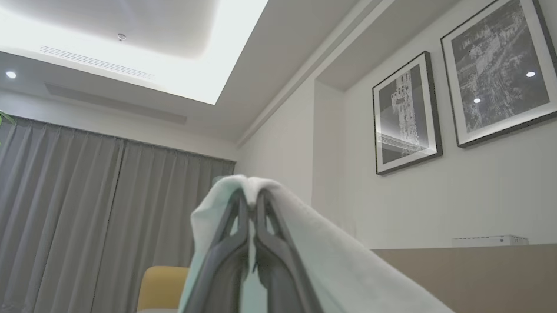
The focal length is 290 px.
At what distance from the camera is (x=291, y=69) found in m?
2.563

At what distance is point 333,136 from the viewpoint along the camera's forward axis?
219.3 centimetres

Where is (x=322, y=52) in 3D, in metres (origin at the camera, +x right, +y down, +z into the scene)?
(0.329, -0.783, 2.254)

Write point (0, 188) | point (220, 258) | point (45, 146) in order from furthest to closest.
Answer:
1. point (45, 146)
2. point (0, 188)
3. point (220, 258)

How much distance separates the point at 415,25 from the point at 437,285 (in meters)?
1.486

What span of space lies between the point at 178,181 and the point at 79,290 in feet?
5.120

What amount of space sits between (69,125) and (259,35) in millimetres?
2472

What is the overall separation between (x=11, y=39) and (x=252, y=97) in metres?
2.283

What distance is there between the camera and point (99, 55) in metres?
2.658

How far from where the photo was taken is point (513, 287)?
0.841 meters

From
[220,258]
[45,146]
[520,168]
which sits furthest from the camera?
[45,146]

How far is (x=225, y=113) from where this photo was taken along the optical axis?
10.740ft

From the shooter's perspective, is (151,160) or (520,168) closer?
(520,168)

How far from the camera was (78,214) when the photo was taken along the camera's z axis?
2.853 meters

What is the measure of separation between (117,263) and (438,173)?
3.081 m

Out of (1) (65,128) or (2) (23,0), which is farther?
(1) (65,128)

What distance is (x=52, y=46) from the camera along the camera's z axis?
8.319 feet

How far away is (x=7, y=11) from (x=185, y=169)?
2252 millimetres

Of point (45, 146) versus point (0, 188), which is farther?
point (45, 146)

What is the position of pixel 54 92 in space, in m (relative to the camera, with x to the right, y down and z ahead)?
(-2.512, -0.736, 3.005)

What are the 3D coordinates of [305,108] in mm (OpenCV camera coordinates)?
(206, -373, 2321)

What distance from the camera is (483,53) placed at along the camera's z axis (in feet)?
4.646

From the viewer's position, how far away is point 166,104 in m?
3.162
